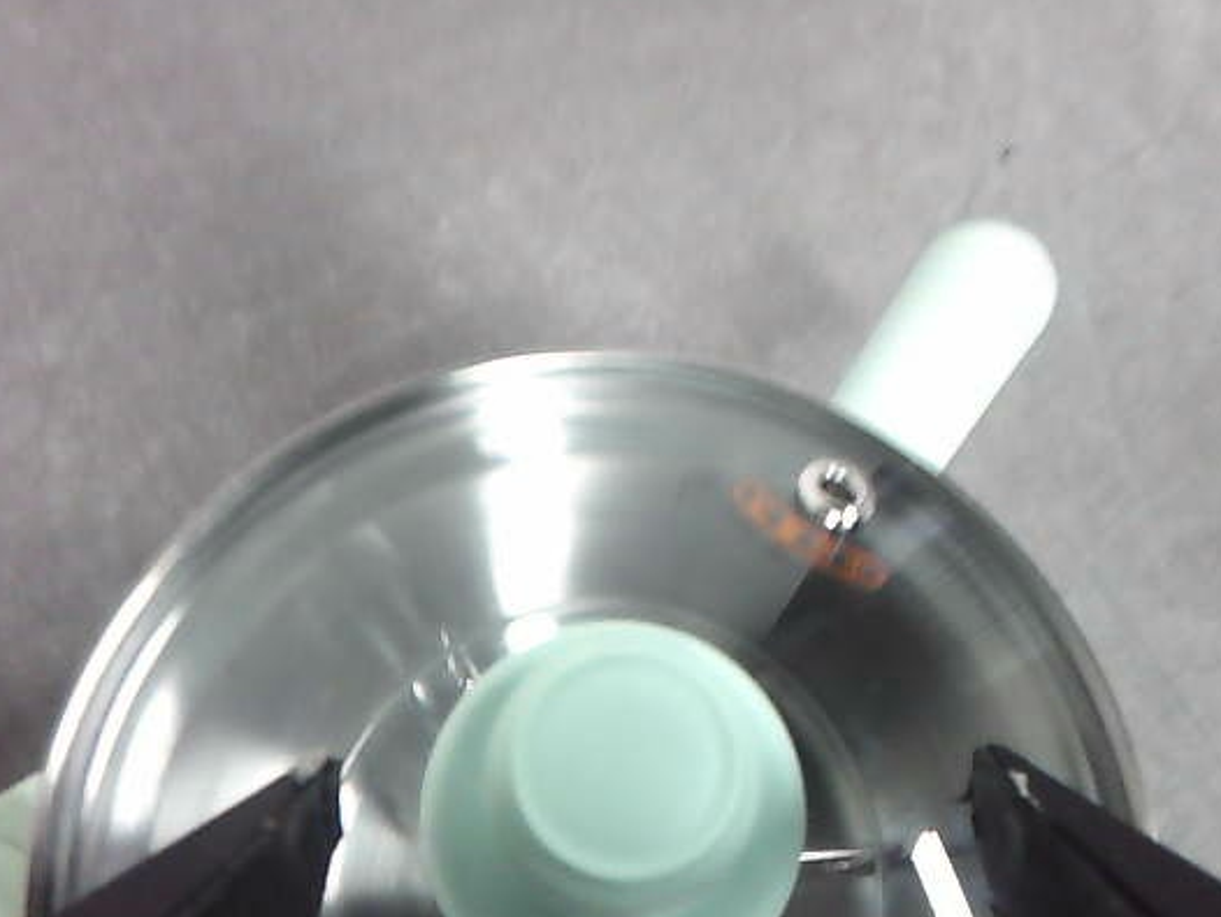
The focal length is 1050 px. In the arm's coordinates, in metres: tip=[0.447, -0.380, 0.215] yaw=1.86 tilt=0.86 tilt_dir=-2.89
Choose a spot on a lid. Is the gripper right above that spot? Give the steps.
Lid: at (493, 507)
Where the gripper would land: (666, 783)
Gap right in the picture ≈ -0.028 m
Gap up in the picture ≈ 0.057 m
Picture right, in the arm's axes = (cos(yaw), sin(yaw)) = (cos(1.86), sin(1.86)) = (-0.285, 0.958)
Picture up, in the arm's axes = (-sin(yaw), cos(yaw)) = (-0.958, -0.285)
Move = gap right × picture right + gap up × picture up = -0.028 × (-0.285, 0.958) + 0.057 × (-0.958, -0.285) = (-0.047, -0.043) m
Target = tip + move = (0.447, -0.380) + (-0.047, -0.043) = (0.400, -0.423) m
Length of the move = √((-0.047)² + (-0.043)²) = 0.064 m
Lined up (within 0.02 m)? 0.064 ≥ 0.02, so no
